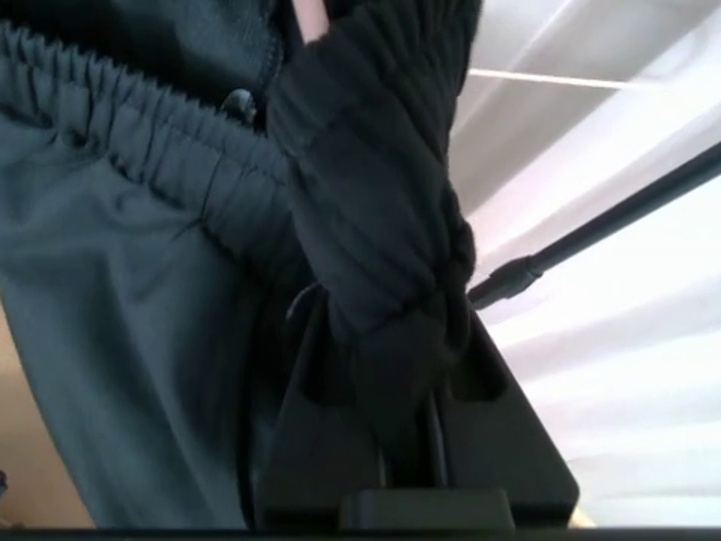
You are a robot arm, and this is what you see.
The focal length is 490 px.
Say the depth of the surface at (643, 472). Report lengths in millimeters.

Depth: 1157 millimeters.

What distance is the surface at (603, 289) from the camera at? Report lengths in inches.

32.9 inches from the camera.

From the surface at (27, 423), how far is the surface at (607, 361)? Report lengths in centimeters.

117.1 centimeters or so.

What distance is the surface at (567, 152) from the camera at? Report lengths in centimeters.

71.9 centimeters, roughly.

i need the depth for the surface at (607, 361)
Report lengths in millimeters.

It's roughly 953 millimeters from the lens.

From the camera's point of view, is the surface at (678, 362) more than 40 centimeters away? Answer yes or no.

yes

